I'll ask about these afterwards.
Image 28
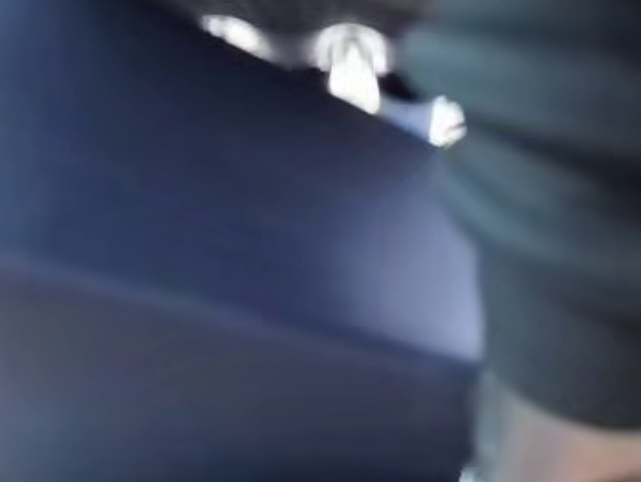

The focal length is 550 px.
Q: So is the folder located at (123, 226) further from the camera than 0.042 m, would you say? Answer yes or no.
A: Yes.
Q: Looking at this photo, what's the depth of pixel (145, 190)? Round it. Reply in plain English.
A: About 0.07 m from the camera.
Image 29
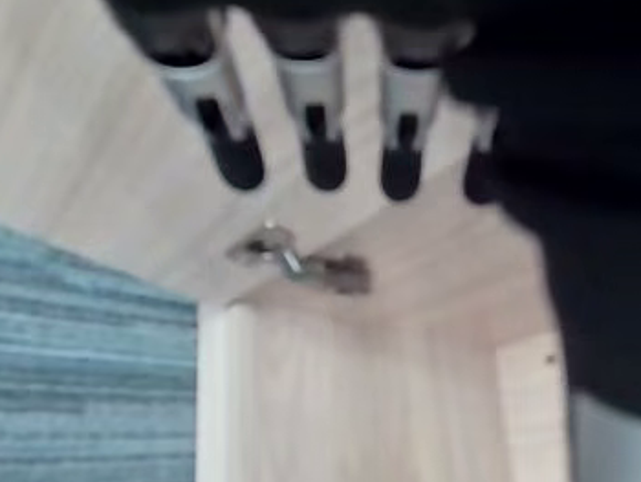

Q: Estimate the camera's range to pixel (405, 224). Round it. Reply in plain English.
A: 0.34 m, roughly.
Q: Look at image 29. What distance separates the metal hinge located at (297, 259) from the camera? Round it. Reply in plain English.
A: Roughly 0.38 m.
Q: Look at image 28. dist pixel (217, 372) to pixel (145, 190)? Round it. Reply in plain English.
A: ~0.03 m
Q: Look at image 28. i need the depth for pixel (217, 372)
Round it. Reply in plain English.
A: Approximately 0.08 m.
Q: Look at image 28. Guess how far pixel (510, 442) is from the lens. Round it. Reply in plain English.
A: I'd say 0.07 m.
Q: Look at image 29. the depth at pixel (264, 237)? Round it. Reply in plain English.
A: The depth is 0.36 m.
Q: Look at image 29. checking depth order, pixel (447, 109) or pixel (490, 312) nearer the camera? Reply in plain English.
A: Pixel (447, 109) is closest.
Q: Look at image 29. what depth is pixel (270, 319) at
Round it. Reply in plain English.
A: Somewhere near 0.48 m.
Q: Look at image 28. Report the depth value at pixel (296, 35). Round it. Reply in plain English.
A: Close to 0.09 m.
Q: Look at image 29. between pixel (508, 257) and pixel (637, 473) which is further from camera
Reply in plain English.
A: Pixel (508, 257) is the more distant one.
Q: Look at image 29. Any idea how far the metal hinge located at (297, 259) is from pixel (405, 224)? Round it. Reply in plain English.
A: Best guess: 0.08 m.
